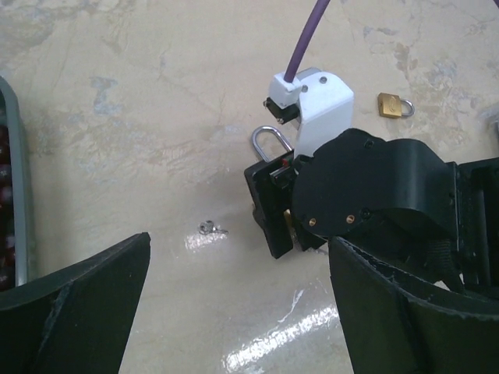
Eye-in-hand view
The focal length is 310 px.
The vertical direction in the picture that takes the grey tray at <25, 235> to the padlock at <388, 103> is up.
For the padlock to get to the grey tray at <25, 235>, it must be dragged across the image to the left.
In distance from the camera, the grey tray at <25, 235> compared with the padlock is closer.
